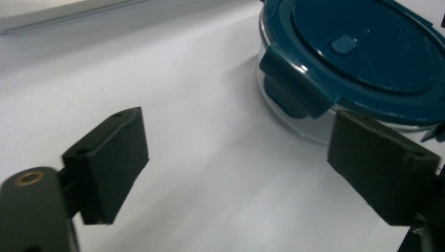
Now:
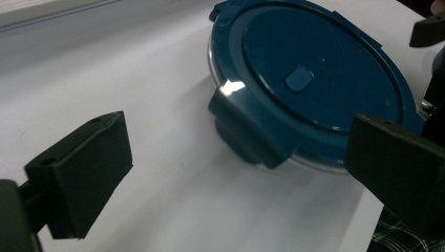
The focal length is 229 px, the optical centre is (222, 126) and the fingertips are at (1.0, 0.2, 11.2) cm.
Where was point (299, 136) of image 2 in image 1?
[344, 89]
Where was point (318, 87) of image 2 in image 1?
[362, 52]
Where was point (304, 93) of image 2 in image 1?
[349, 56]
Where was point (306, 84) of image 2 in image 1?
[351, 49]
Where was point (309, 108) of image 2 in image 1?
[354, 67]
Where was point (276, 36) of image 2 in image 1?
[324, 9]
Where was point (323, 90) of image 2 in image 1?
[369, 55]
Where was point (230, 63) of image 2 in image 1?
[280, 28]
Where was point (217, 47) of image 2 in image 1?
[268, 16]
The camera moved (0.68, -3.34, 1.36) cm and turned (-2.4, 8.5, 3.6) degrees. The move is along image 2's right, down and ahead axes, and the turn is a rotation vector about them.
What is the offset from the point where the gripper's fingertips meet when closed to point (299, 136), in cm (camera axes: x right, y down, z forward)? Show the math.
Same point in image 1: (344, 89)
Lens distortion: small
Corrected for the turn = (344, 89) rotated by (2.4, -8.5, -3.6) degrees = (301, 76)
Shift in y = 76 - 136 = -60 px
Pixels from centre = 76 - 126 = -50 px
Depth = (focal length × move down - pixels from centre × move ahead) / shift = (229 × (-3.34) - (-50) × 1.36) / (-60) = (-764.86 - (-68)) / (-60) = -696.86 / (-60) = 11.6 cm
Right of the camera = (x - centre x) × depth / focal length = (299 - 222) × 11.6 / 229 = 3.9 cm
Down from the camera = (y - centre y) × depth / focal length = (136 - 126) × 11.6 / 229 = 0.5 cm
From the fingertips = (right, down, depth) - fingertips = (3.9, 0.5, 11.6) - (1.0, 0.2, 11.2) = (2.9, 0.3, 0.4) cm
Between the fingers? maybe
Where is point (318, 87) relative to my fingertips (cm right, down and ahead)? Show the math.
Same point in image 1: (362, 52)
Lens distortion: small
Corrected for the turn = (362, 52) rotated by (2.4, -8.5, -3.6) degrees = (316, 40)
Shift in y = 40 - 87 = -47 px
Pixels from centre = 40 - 126 = -86 px
Depth = (focal length × move down - pixels from centre × move ahead) / shift = (229 × (-3.34) - (-86) × 1.36) / (-47) = (-764.86 - (-116.96)) / (-47) = -647.9 / (-47) = 13.8 cm
Right of the camera = (x - centre x) × depth / focal length = (318 - 222) × 13.8 / 229 = 5.8 cm
Down from the camera = (y - centre y) × depth / focal length = (87 - 126) × 13.8 / 229 = -2.4 cm
From the fingertips = (right, down, depth) - fingertips = (5.8, -2.4, 13.8) - (1.0, 0.2, 11.2) = (4.8, -2.6, 2.6) cm
Between the fingers? no
